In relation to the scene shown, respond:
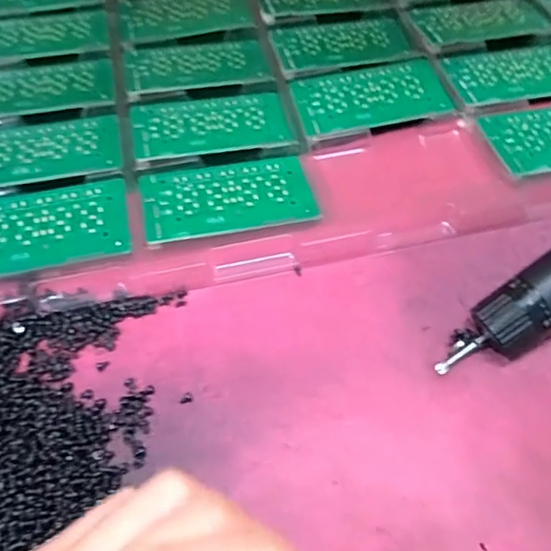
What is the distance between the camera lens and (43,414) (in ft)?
0.930

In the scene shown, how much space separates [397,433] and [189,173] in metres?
0.205

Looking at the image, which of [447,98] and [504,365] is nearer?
[504,365]

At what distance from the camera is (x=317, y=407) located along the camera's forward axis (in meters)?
0.291

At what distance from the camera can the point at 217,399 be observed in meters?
0.295

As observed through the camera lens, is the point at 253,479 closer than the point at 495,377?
Yes

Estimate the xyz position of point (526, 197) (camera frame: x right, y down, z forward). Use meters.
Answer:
(0.160, -0.050, 0.357)

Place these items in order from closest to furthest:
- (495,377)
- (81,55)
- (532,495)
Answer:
1. (532,495)
2. (495,377)
3. (81,55)

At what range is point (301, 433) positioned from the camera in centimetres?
28.4

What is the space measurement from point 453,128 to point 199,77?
0.189 metres

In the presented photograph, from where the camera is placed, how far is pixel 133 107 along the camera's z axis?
1.310ft

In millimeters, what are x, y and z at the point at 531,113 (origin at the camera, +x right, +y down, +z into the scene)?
(179, -113, 392)

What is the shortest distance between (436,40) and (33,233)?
1.085 feet

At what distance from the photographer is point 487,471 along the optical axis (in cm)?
27.3

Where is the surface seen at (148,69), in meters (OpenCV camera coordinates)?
(-0.096, -0.156, 0.423)

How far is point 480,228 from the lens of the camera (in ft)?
1.153

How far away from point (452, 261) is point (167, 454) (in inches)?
7.78

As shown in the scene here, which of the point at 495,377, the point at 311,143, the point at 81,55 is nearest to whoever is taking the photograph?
the point at 495,377

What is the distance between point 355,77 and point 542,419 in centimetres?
26.6

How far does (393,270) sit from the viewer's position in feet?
1.095

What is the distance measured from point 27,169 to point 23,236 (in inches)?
2.26

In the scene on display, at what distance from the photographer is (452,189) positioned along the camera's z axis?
1.184ft
